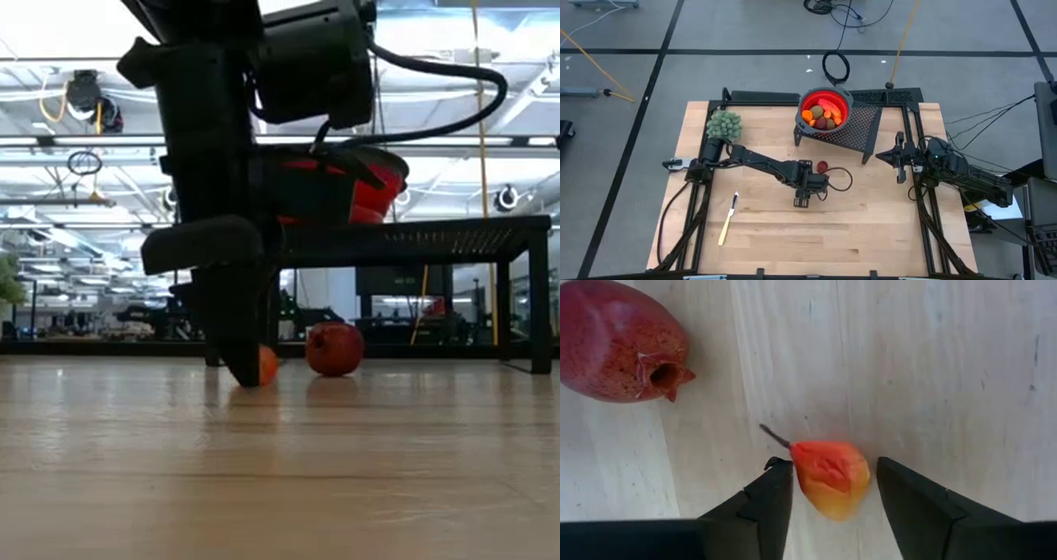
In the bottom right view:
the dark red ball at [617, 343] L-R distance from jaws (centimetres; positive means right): -7.4
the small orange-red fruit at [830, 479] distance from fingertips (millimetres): 17
